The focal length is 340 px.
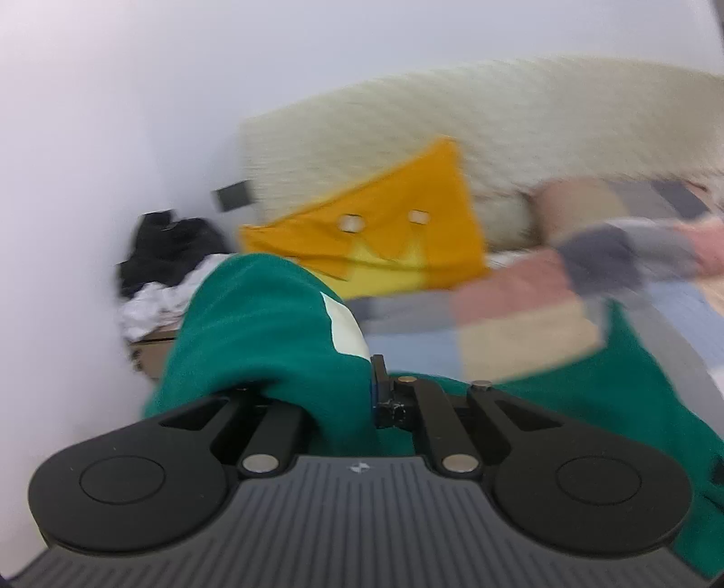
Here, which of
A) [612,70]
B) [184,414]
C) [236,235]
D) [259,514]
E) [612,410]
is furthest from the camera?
[236,235]

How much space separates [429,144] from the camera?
0.798m

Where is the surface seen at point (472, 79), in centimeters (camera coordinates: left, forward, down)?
(-27.8, 71.8, -51.6)

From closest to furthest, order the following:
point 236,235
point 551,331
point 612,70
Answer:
point 551,331 → point 612,70 → point 236,235

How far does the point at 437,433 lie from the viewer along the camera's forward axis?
0.071 metres

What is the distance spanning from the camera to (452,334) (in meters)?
0.547

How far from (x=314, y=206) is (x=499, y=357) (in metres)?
0.573

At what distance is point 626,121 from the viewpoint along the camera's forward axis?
2.111 ft

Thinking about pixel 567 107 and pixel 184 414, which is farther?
pixel 567 107

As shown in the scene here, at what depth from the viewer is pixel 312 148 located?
87.4 cm

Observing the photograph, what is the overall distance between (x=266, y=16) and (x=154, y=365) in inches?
45.69

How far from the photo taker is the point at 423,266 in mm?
694

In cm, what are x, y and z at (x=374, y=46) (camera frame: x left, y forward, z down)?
(-3.3, 77.7, -65.5)

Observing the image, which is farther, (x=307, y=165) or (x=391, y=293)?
(x=307, y=165)

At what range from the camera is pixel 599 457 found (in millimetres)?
52

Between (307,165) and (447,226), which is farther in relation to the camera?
(307,165)

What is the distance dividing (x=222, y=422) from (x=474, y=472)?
0.189 feet

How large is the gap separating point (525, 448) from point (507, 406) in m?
0.025

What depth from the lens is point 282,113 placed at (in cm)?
86.2

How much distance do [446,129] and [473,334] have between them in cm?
53.2

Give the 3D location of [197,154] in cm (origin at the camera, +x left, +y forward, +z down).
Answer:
(59.0, 105.3, -46.1)

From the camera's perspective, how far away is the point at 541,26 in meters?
0.631

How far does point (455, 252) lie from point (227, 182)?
0.815 meters
